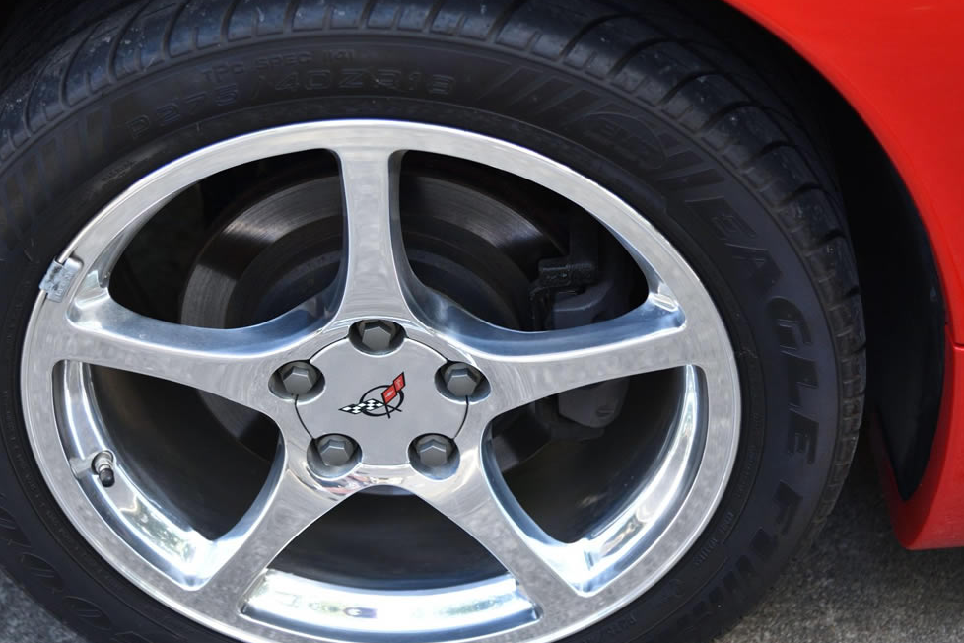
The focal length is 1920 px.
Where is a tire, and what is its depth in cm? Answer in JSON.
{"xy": [438, 78], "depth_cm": 113.7}
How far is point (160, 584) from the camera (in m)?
1.329
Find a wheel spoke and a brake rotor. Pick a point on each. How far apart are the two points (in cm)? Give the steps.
Wheel spoke: at (176, 348), depth ≈ 125.9 cm
Brake rotor: at (310, 241), depth ≈ 133.0 cm
Gap in the image plane ≈ 11.2 cm
Depth gap = 133.0 − 125.9 = 7.1 cm
Total distance = √(gap in the image plane² + depth gap²) = √(11.2² + 7.1²) = 13.3 cm
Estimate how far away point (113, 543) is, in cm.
131.9
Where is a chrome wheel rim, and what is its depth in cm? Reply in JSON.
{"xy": [379, 447], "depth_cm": 129.3}
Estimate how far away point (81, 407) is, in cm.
130.4
